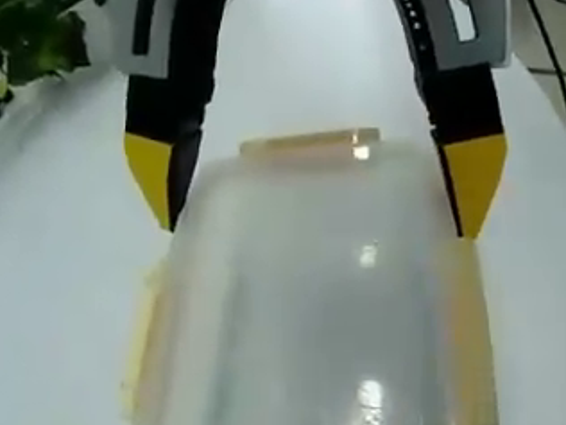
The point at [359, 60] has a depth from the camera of 14 in.
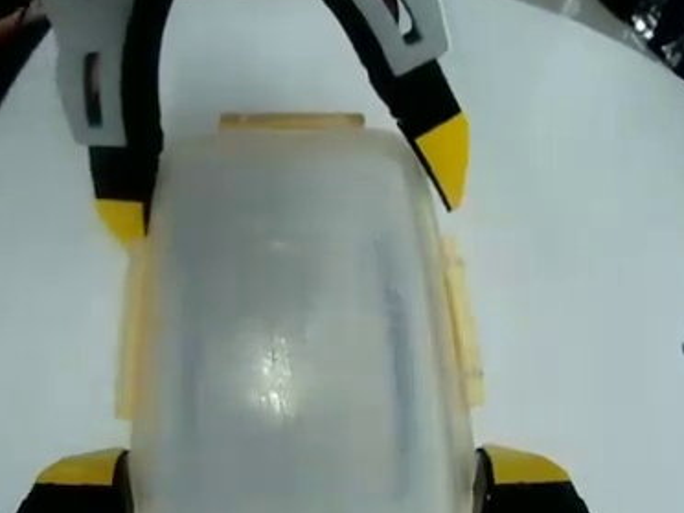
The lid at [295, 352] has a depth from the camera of 5 in.
